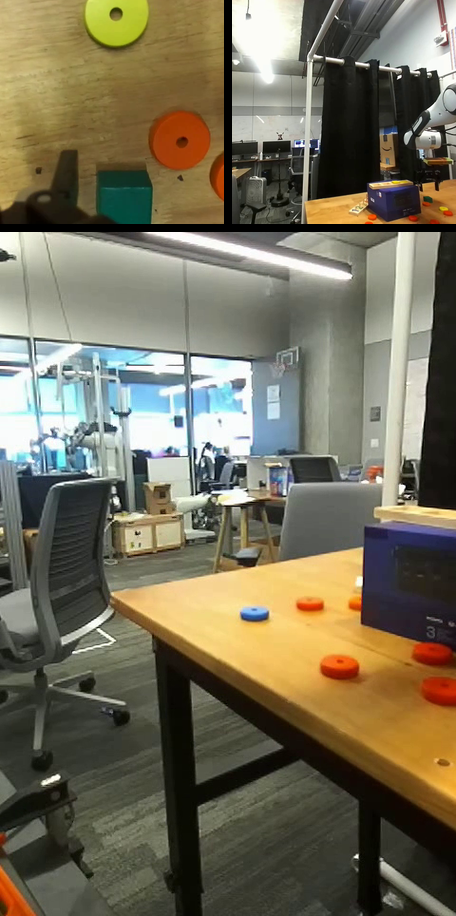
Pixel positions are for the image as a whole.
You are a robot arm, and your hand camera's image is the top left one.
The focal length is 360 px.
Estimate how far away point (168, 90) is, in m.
0.22
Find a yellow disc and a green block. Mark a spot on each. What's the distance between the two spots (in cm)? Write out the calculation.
Yellow disc: pixel (116, 13), depth ≈ 20.1 cm
Green block: pixel (126, 205), depth ≈ 21.1 cm
Gap in the image plane ≈ 11.0 cm
Depth gap = 21.1 − 20.1 = 1.0 cm
Distance = √(gap in the image plane² + depth gap²) = √(11.0² + 1.0²) = 11.0 cm
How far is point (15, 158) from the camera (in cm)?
22.6
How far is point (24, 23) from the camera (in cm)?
20.6
